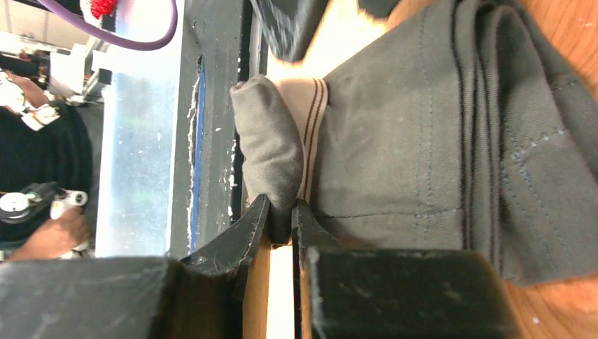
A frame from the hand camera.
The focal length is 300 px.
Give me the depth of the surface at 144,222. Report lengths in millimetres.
Roughly 394mm.
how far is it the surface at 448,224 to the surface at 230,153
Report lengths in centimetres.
Roughly 18.4cm.
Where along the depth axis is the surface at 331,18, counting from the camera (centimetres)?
Roughly 16.6cm.
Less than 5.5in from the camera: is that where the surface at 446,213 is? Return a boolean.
True
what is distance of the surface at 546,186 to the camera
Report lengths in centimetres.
Roughly 8.2cm.
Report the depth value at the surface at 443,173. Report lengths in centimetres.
Roughly 9.4cm.
